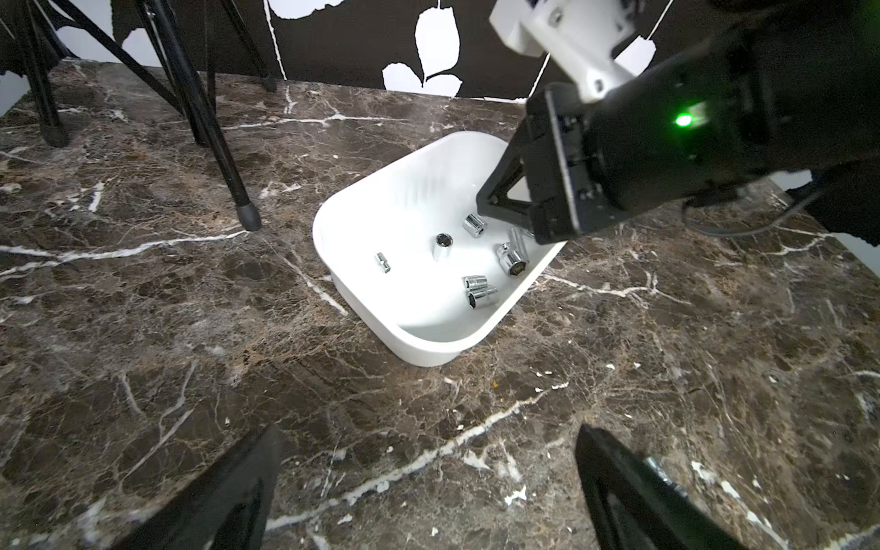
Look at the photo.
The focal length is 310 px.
How far is the chrome socket at (475, 226) from the end effector fingertips? Reply in plain English.

About 267 mm.

